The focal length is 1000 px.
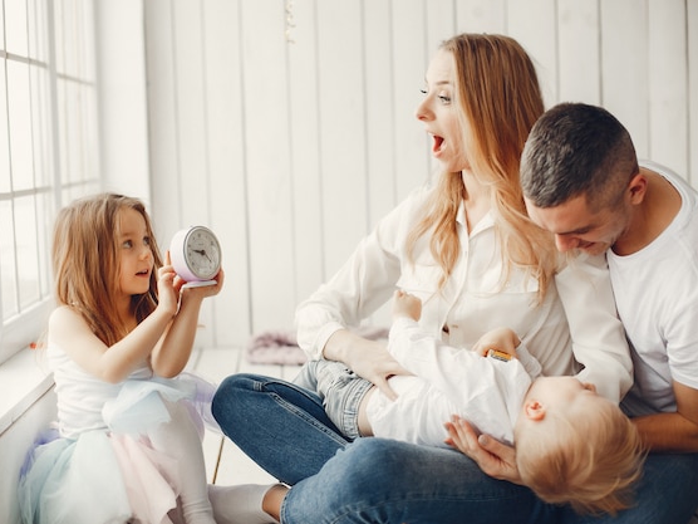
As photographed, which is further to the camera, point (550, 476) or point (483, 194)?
point (483, 194)

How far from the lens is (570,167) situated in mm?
1709

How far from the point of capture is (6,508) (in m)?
1.92

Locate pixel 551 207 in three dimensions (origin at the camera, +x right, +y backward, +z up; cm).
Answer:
(35, -175, 9)

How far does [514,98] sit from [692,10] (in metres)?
2.03

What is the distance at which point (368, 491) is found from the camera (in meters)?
1.74

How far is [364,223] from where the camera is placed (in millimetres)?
3947

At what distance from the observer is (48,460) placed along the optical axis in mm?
2002

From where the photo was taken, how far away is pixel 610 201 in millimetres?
1764

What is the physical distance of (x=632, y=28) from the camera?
3.81 m

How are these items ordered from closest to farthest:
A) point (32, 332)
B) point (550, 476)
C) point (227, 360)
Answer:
1. point (550, 476)
2. point (32, 332)
3. point (227, 360)

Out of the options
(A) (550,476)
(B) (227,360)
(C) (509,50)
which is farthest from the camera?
(B) (227,360)

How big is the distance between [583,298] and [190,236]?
0.80 meters

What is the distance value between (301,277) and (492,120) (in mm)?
1967

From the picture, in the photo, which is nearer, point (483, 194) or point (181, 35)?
point (483, 194)

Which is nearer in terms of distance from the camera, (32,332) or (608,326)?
(608,326)

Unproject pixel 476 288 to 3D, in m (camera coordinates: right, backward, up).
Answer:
(0.27, -2.13, -0.06)

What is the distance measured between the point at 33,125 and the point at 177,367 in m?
1.04

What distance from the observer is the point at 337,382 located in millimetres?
2127

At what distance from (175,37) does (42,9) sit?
0.95 meters

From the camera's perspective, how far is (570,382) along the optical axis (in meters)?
1.78

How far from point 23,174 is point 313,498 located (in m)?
1.32

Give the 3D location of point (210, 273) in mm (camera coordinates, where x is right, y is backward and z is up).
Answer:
(-288, -2080, -23)
